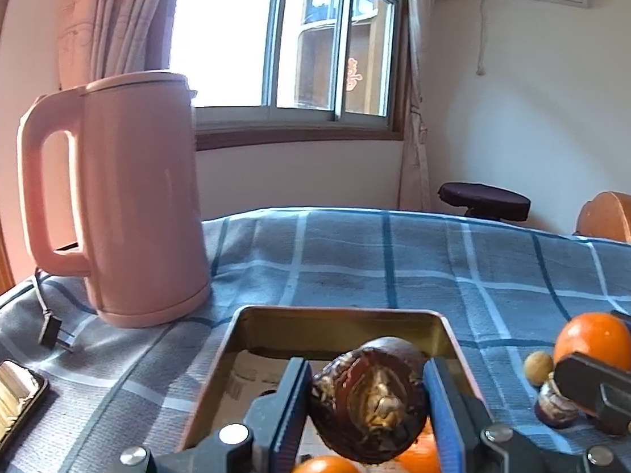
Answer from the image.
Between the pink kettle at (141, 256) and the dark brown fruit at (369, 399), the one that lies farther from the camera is the pink kettle.
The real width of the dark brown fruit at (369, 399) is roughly 0.038 meters.
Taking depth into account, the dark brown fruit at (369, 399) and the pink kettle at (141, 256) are 0.268 meters apart.
